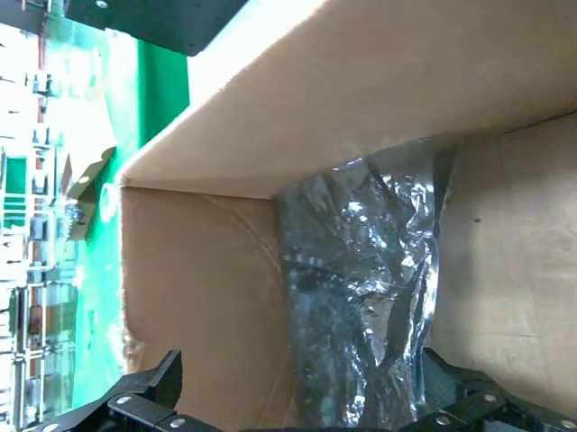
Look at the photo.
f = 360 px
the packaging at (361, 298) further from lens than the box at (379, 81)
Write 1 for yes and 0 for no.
1
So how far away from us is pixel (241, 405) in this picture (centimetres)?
It's roughly 26.2 cm from the lens.
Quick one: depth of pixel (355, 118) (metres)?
Depth: 0.176 m.
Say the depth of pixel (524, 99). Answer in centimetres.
The camera is 17.0 cm from pixel (524, 99).
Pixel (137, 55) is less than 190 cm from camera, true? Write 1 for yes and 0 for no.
1
